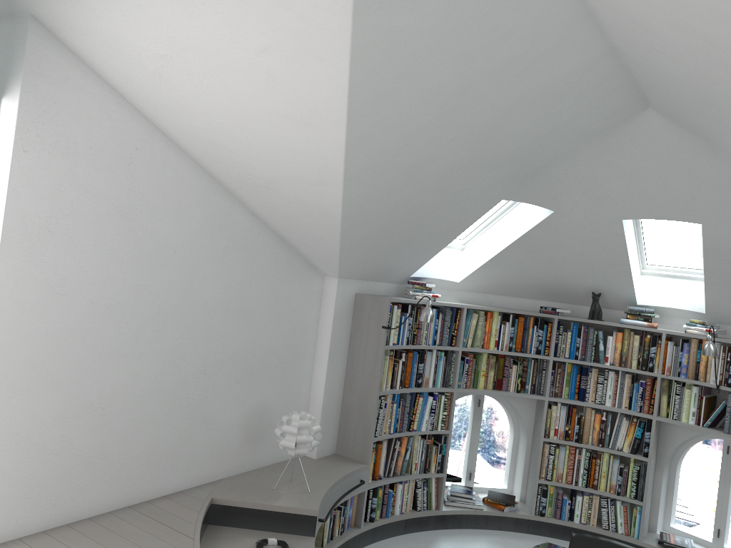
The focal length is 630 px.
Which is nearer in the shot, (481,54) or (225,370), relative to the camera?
(481,54)

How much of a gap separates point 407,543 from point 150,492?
7.98ft

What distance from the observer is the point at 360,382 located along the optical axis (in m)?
5.25

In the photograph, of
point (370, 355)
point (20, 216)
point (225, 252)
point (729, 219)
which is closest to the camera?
point (20, 216)

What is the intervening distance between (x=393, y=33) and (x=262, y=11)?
0.52 m

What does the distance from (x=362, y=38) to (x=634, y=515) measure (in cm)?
515

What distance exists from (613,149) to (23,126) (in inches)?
146

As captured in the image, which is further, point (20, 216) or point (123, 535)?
point (123, 535)

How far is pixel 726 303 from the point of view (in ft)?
17.7

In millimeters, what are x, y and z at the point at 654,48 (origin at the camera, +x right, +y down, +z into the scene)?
(1252, -897, 2743)

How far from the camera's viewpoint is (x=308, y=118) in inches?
120

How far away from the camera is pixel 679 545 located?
546 cm

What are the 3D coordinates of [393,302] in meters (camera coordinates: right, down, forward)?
(0.24, 0.41, 5.45)

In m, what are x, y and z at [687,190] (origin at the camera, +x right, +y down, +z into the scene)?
(2.32, -0.46, 4.57)

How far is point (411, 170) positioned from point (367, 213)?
0.51 m

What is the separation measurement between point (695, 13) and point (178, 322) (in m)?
3.19

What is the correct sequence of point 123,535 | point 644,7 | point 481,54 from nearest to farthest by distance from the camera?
point 644,7 → point 481,54 → point 123,535

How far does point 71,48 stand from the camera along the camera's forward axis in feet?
10.6

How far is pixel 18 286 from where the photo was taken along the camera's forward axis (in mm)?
3119

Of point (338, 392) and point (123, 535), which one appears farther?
point (338, 392)

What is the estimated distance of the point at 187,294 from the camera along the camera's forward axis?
401cm

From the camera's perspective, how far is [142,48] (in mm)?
2995

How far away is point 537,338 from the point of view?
19.7 feet
